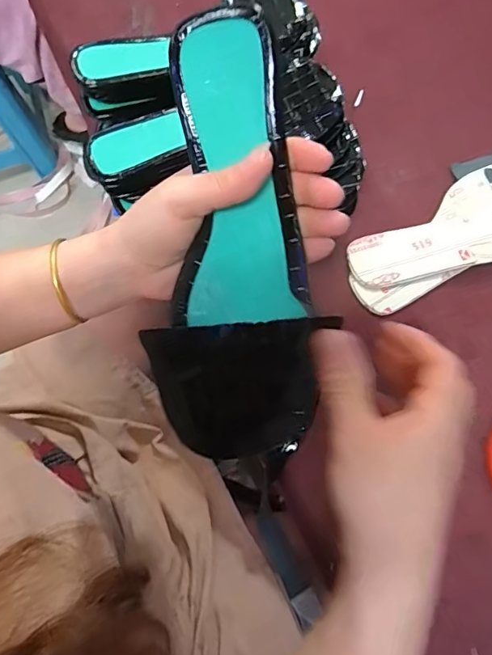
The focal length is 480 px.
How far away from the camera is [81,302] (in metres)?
0.300

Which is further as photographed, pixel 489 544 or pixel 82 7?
pixel 82 7

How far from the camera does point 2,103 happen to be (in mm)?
1066

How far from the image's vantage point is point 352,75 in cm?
57.9

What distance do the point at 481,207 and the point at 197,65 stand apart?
0.376 m

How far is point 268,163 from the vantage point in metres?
0.241

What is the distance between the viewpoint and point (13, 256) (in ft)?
0.982

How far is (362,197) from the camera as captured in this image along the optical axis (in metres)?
0.524

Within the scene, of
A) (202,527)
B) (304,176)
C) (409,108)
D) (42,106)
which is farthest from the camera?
(42,106)

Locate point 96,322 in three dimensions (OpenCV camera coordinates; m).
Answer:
(-0.169, -0.008, 0.533)

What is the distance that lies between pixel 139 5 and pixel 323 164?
0.544m

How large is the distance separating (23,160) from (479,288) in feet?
3.927

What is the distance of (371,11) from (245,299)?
55.9 centimetres

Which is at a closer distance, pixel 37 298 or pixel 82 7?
pixel 37 298

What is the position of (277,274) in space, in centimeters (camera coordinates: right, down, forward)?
(1.8, -3.2, 27.9)

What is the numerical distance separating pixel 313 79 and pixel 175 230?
11.00 inches

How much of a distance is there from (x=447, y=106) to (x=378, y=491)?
510 mm

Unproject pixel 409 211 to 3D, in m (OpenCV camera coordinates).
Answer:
(0.175, -0.128, 0.514)

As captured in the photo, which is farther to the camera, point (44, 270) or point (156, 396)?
point (156, 396)

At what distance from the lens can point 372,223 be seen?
511mm

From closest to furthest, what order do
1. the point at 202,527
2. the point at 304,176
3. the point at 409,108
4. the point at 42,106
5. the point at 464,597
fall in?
the point at 304,176 → the point at 464,597 → the point at 202,527 → the point at 409,108 → the point at 42,106

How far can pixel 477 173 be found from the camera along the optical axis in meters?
0.526

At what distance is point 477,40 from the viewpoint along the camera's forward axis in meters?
0.599
